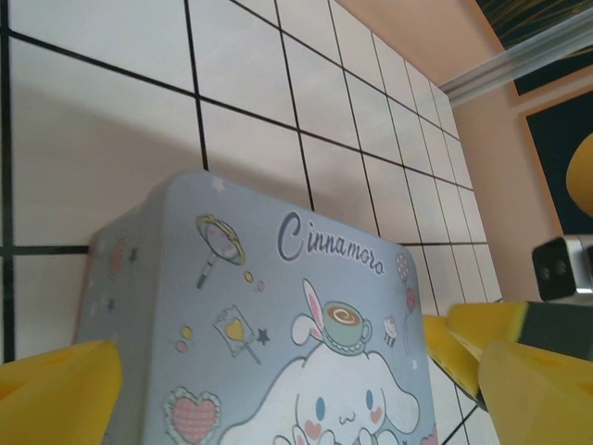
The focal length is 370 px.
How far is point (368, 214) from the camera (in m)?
0.36
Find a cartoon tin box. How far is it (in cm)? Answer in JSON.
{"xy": [262, 320], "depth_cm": 12.9}
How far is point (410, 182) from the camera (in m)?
0.47
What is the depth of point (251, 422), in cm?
11.5
